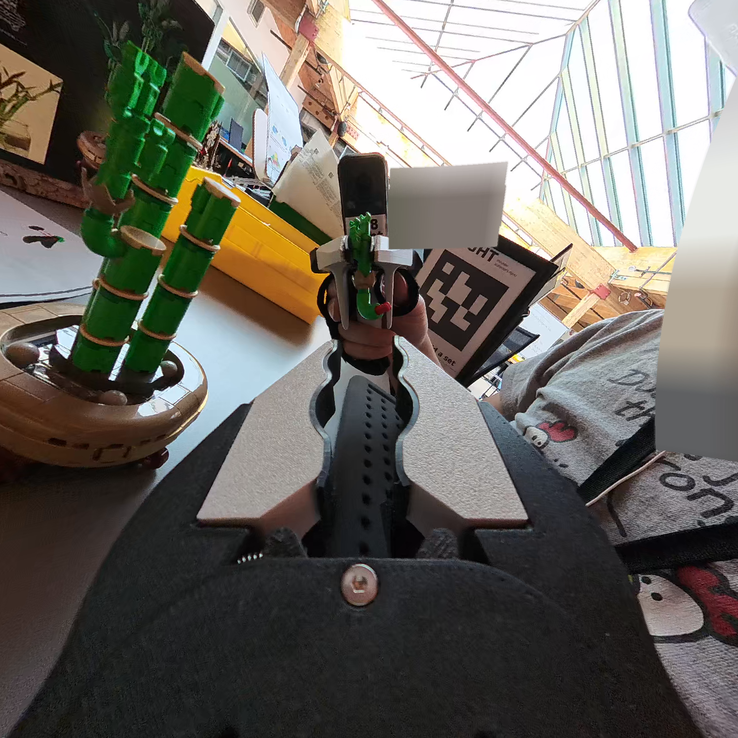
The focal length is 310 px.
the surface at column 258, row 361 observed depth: 350 mm.
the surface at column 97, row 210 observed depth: 104 mm.
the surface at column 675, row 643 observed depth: 152 mm.
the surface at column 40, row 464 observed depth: 150 mm.
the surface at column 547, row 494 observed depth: 68 mm.
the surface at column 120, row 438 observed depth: 134 mm.
